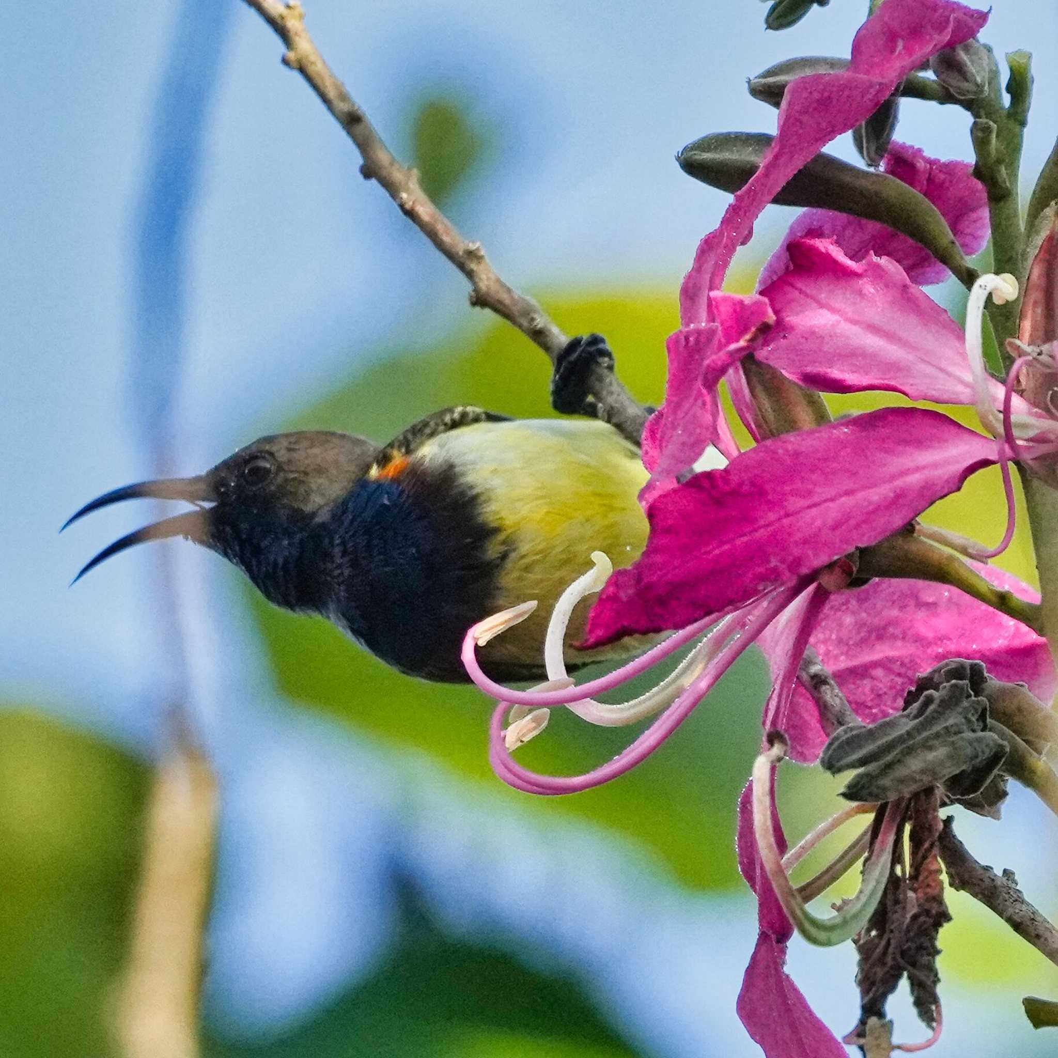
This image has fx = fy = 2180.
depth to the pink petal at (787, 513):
26.6 centimeters
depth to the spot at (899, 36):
27.1 centimeters
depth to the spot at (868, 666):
31.4 centimeters
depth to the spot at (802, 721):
31.4 centimeters
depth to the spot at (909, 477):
26.6 centimeters
